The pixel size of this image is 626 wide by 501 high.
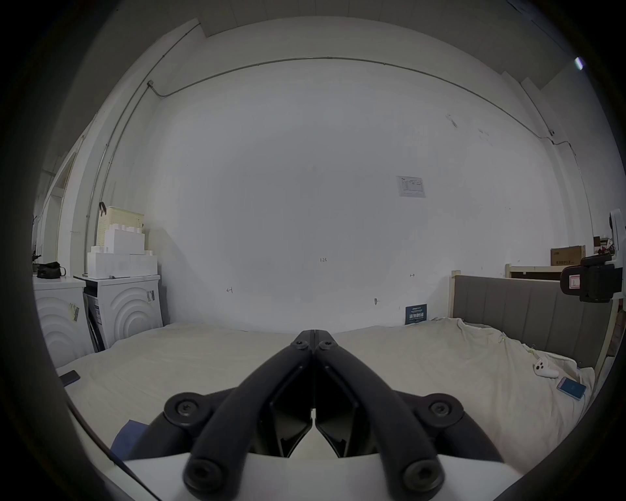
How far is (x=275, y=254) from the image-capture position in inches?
46.30

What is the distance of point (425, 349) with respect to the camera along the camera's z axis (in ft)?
2.24

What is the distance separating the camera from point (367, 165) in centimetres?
119.9

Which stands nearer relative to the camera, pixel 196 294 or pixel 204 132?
pixel 196 294

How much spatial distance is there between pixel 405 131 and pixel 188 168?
1867 millimetres

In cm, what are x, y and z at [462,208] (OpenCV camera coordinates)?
(120.5, -34.2, 115.8)

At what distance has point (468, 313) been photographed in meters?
0.84

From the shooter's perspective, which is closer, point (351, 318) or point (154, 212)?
point (351, 318)

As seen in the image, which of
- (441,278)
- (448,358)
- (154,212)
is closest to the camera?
(448,358)

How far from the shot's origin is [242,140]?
1.24 metres

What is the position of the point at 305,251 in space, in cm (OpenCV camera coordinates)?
(-5.2, 0.2, 117.2)

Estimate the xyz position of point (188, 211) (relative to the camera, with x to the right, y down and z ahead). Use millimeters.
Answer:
(-977, -311, 1219)

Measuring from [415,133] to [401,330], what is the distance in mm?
1540

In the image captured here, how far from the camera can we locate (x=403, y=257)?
115.1 cm

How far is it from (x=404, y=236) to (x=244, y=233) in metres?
1.09

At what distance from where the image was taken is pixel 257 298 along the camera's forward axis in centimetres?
115.7

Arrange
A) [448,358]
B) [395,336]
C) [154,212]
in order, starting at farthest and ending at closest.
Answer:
[154,212], [395,336], [448,358]

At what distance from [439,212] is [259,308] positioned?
1467 millimetres

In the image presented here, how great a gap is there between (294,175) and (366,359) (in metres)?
1.18

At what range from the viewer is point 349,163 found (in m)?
1.20

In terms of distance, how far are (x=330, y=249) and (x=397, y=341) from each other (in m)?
0.68

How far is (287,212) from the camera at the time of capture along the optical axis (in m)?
1.19

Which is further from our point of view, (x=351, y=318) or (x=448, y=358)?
(x=351, y=318)
